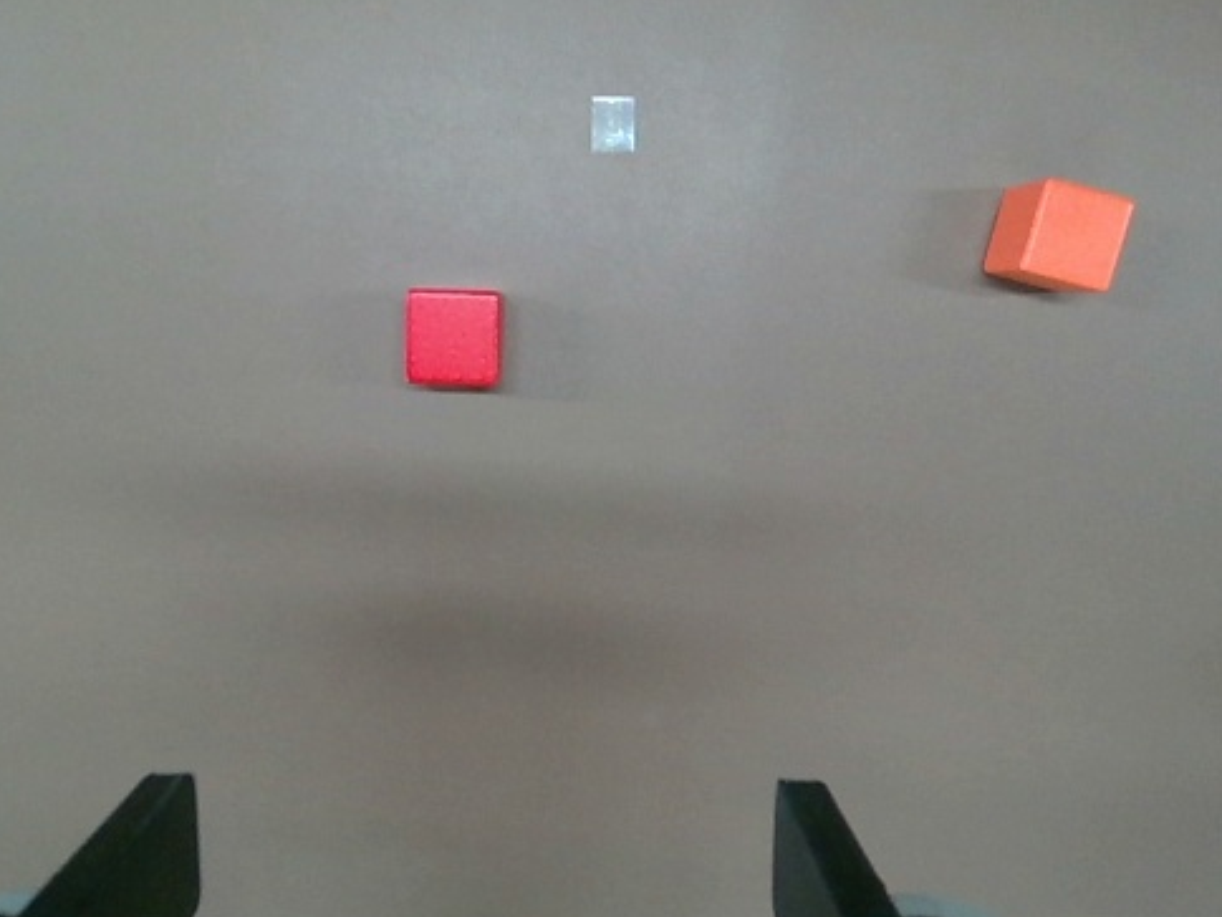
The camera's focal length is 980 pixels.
The real-world width of the red block is close to 2.0 in.
